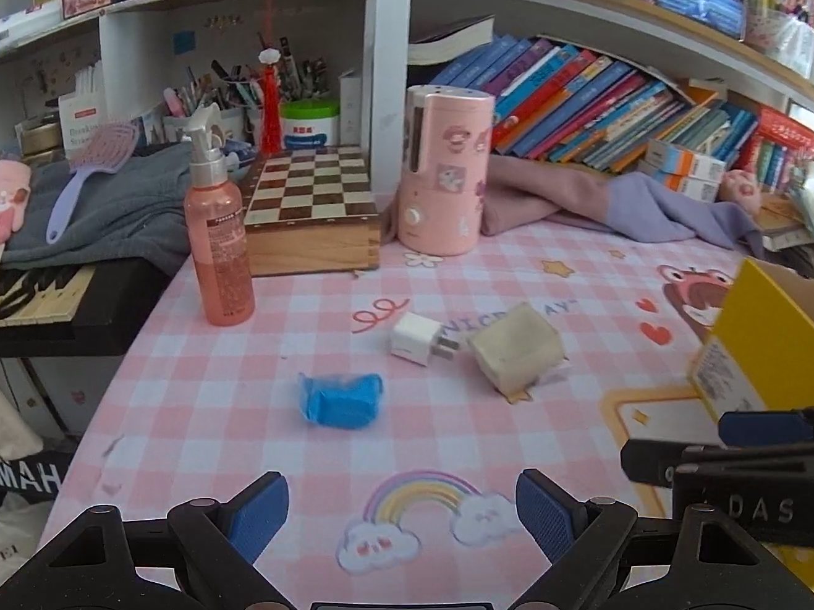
Which side of the image would the crumpled blue wrapper move toward on its way to the beige block at x=517, y=346, the left or the right?
right
The pink canister is the destination. Which way should the pink spray bottle be pushed: left or right?
right
Relative to the camera, is the chessboard box at x=310, y=212 closer or farther than the crumpled blue wrapper?
farther
Relative to the pink canister, tell me if the chessboard box at x=310, y=212 is right or left in the image.
left
Where is the white plug adapter relative to the pink spray bottle in the image, left or right?
right
width of the crumpled blue wrapper more than 70 mm? (yes/no)
no
